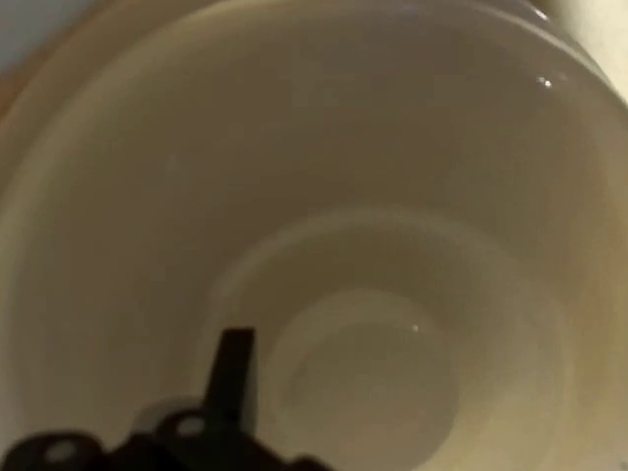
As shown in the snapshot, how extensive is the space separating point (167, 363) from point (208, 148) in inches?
2.34

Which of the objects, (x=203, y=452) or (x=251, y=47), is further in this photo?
(x=251, y=47)

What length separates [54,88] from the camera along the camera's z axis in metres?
0.179

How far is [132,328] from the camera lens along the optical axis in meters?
0.192

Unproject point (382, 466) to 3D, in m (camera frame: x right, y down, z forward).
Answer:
(0.020, 0.068, 0.209)

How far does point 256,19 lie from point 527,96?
7.0 cm

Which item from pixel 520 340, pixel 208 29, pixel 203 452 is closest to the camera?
pixel 203 452

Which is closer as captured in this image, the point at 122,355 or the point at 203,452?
the point at 203,452

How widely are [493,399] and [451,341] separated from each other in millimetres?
21

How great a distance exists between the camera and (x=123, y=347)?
0.628ft

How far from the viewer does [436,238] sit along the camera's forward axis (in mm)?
202

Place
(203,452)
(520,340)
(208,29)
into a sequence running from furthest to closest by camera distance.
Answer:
(520,340)
(208,29)
(203,452)

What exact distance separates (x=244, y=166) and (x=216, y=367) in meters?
0.070

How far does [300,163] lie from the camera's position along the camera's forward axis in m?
0.192

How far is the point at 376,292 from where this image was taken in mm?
204

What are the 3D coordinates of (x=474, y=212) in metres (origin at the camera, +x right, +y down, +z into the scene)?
(0.044, -0.006, 0.198)

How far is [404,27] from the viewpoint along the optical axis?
179 mm

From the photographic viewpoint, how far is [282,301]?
20.2 cm

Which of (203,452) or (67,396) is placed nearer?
(203,452)

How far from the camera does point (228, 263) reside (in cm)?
19.8

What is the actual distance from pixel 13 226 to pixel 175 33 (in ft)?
0.201

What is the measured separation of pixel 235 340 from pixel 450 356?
0.083m

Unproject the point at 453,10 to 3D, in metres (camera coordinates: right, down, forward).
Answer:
(0.034, -0.054, 0.178)
